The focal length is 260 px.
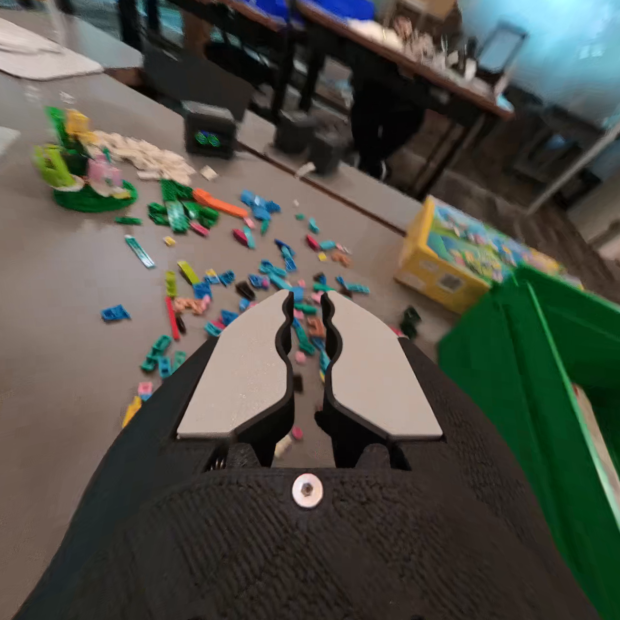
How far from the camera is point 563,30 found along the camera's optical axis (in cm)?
231.4

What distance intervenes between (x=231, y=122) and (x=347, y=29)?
4.334 ft

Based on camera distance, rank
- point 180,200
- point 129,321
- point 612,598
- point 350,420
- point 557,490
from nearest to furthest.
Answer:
point 350,420, point 612,598, point 557,490, point 129,321, point 180,200

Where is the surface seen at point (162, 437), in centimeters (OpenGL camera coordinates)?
(-3.6, -3.1, -6.3)

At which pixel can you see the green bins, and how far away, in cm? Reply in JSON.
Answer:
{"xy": [536, 369], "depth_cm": 18.1}

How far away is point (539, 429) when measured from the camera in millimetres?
162

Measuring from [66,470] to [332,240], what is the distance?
36.2 centimetres

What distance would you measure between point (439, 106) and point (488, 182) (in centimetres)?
265.4

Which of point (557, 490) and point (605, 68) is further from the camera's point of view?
point (605, 68)

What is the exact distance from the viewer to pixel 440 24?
55.93 inches

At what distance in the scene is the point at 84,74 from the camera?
46.2 centimetres

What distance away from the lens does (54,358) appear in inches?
7.64

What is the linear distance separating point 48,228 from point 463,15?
3856 millimetres

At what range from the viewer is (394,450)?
0.062 metres

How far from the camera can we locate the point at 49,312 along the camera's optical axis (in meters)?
0.212

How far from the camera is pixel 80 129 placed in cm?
28.8

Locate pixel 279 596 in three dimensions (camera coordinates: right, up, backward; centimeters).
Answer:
(-0.5, -4.2, -3.8)

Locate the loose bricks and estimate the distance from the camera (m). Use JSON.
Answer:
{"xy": [268, 278], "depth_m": 0.304}

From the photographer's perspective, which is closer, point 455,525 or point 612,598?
point 455,525
